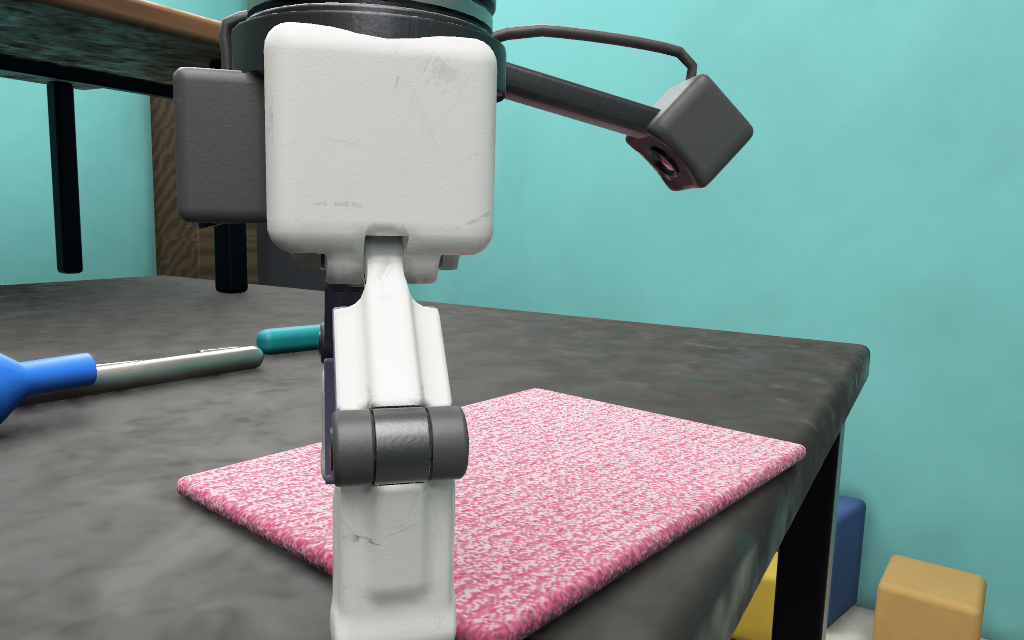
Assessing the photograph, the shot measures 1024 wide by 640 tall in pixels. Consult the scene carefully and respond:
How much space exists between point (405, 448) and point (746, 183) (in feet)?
5.822

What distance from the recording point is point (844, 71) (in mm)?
1656

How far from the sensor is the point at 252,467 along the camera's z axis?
0.403 m

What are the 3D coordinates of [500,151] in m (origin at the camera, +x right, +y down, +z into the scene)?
(-0.032, -0.472, 2.108)

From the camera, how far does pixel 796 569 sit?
0.936 m

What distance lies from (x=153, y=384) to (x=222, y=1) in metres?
2.233

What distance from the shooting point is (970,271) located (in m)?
1.579

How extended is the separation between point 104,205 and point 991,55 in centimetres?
225.4

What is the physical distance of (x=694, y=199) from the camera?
6.074ft

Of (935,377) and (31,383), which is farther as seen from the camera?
(935,377)

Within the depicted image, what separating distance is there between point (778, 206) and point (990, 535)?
0.843 m

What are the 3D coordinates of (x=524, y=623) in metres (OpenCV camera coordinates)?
(0.004, 0.105, 0.261)

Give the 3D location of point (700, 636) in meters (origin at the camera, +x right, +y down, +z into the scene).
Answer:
(0.073, 0.122, 0.291)

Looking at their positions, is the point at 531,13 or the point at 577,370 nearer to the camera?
the point at 577,370

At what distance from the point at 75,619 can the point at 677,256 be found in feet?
5.698

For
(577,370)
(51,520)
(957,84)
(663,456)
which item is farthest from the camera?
(957,84)

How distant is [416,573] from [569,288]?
1.906m

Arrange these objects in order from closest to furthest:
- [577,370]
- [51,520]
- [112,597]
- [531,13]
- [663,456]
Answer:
[112,597]
[51,520]
[663,456]
[577,370]
[531,13]

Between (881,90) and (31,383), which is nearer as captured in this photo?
(31,383)

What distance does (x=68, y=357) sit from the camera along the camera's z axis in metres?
0.523

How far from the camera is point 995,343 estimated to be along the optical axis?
157.0 cm

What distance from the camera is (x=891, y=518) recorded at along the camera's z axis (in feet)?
5.598

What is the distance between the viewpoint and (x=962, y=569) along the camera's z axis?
1.646m
